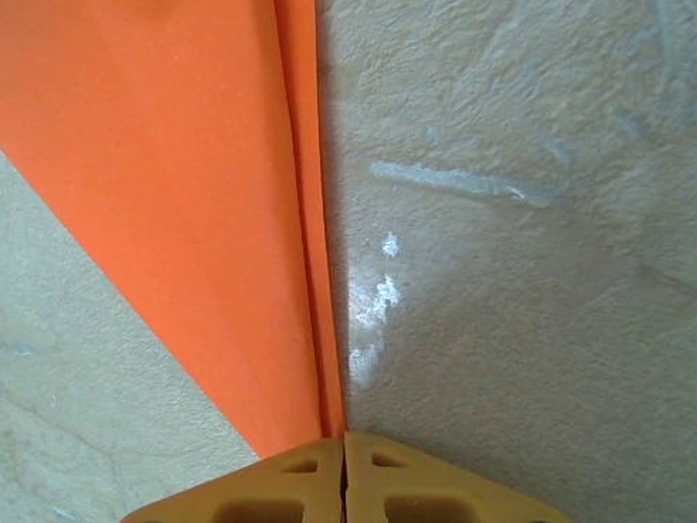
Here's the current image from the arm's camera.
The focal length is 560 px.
Prompt: I want to know how far the surface at 665,425 is from the surface at 70,226. (in centimetres)
Response: 10.9 cm

Prompt: I want to know how far the surface at 306,234 is from the surface at 244,282. (in centimetres)
Response: 1.5 cm

Prompt: From where this photo was taken, how far away is the surface at 67,379 in centimetres?
Response: 12.9 cm

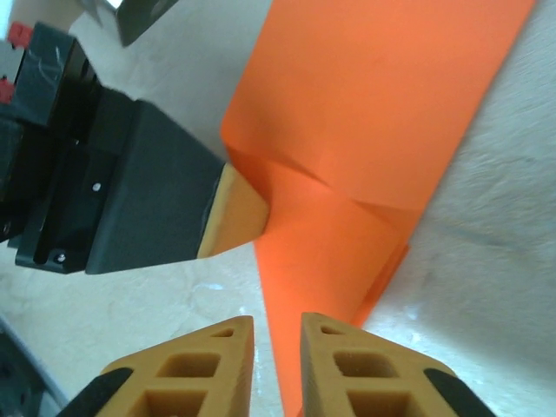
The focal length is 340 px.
Prompt: I want to know how far the surface at 269,131 is from the surface at 440,101. (in centimetres)
Response: 7.1 cm

Prompt: I want to know how far the surface at 373,344 is from the surface at 166,275. (in centimetres)
Response: 14.7 cm

Prompt: From where this photo was taken, how far away is the surface at 440,101 in centimetres?
Response: 11.8 cm

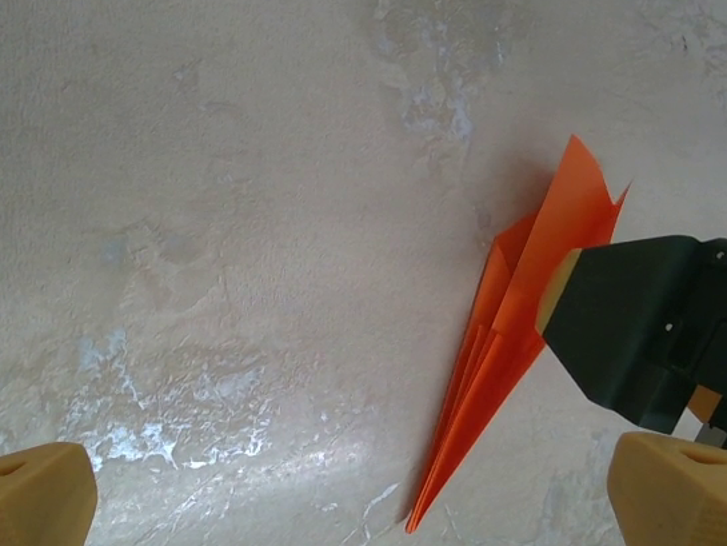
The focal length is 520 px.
Prompt: I want to know how far the surface at 372,430 is from the surface at 278,453. (in centimetres)
Response: 4.4 cm

Prompt: I want to know how far the surface at 562,409 is from the surface at 603,75. (in centimetres)
Response: 19.0 cm

Prompt: From where this photo was taken, how far away is the surface at 562,409 in centimetres?
Response: 29.2 cm

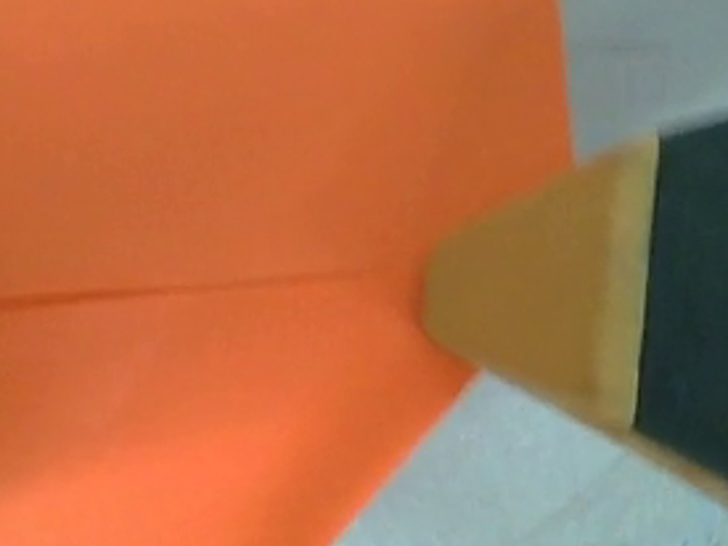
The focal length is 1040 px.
Prompt: I want to know how far the surface at 125,422 is from the surface at 406,200. (in centimetres)
Response: 5.4 cm

Prompt: I want to know how far the surface at 56,327 is from the surface at 218,62. (in centimetres)
Response: 4.3 cm

Prompt: From where this photo was taken, how far away is the surface at 218,62 in centimetres?
Response: 14.5 cm

